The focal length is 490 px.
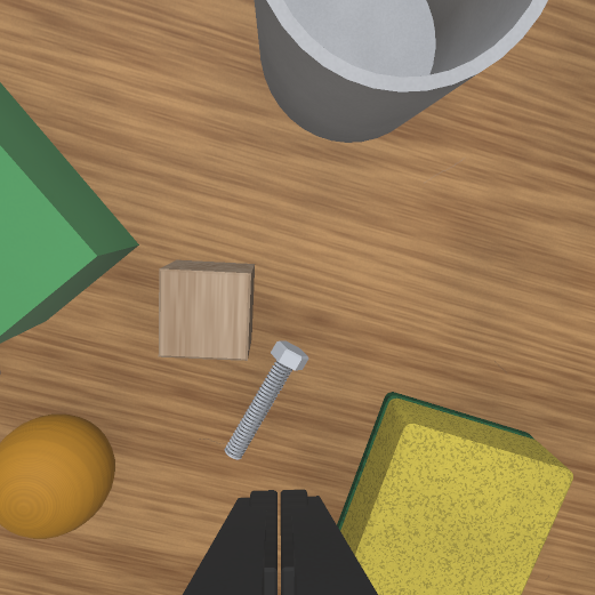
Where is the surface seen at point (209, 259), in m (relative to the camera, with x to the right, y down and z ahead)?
(-0.034, -0.015, 0.192)

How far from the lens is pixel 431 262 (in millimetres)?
196

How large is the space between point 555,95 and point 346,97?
0.113 metres

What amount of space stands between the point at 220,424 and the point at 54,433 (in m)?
0.062

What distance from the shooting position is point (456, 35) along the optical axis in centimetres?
15.6

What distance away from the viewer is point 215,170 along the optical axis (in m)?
0.186

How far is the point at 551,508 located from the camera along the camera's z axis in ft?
0.589

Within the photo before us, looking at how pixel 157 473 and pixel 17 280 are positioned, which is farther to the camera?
pixel 157 473

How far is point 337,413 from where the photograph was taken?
8.09 inches

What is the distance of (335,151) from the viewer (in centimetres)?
18.7

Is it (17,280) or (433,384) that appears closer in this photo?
(17,280)

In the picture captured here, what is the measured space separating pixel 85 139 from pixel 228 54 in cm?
6.1

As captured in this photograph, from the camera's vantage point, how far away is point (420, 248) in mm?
194

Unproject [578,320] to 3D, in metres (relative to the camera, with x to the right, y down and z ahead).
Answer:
(0.116, 0.009, 0.202)

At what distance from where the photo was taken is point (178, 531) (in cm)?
21.2

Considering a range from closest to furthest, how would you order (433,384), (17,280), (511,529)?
(17,280) → (511,529) → (433,384)

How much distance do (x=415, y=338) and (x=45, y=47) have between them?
176 mm
